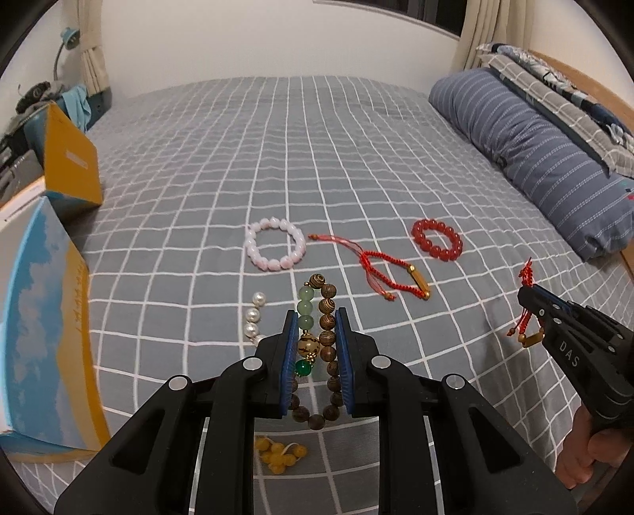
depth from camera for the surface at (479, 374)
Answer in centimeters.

About 17.0 centimeters.

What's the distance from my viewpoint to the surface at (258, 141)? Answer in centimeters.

Estimated at 46.0 centimeters.

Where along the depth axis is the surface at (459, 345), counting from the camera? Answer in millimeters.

Close to 189 millimeters.

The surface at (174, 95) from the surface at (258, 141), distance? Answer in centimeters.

61.6 centimeters

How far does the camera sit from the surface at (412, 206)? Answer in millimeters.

I'd estimate 337 millimeters.

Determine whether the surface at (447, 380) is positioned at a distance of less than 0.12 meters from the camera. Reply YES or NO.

YES

